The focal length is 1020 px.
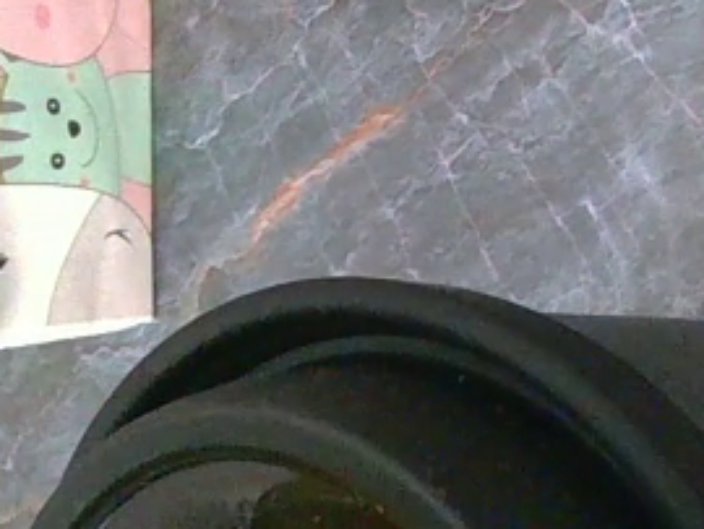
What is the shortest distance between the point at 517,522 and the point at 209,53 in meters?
0.21

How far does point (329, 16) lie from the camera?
24.3 centimetres

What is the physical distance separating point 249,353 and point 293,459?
0.02 meters

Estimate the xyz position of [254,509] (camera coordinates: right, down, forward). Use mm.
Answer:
(-8, 21, 94)

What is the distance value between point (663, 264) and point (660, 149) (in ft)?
0.07

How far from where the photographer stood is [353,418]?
0.283 ft

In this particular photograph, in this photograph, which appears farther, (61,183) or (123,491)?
(61,183)

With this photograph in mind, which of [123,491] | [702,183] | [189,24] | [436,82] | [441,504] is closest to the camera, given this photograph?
[441,504]

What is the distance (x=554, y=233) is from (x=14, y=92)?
0.428 ft

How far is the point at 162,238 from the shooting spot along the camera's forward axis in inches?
11.16

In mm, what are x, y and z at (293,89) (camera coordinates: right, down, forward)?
(-14, -43, 252)

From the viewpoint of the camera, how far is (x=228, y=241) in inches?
10.54

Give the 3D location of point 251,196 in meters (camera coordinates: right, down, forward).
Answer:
(-0.024, -0.017, 0.262)

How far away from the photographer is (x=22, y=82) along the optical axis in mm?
251

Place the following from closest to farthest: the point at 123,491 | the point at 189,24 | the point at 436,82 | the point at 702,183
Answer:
the point at 123,491
the point at 702,183
the point at 436,82
the point at 189,24

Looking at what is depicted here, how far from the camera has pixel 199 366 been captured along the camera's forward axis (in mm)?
113

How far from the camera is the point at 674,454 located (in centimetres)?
8.0

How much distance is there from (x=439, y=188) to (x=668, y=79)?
0.191 feet

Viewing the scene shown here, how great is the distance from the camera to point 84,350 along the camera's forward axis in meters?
0.31

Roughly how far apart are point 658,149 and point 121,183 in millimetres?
143

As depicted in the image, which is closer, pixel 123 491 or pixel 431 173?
pixel 123 491

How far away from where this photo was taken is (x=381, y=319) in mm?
97

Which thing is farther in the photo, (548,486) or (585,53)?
(585,53)
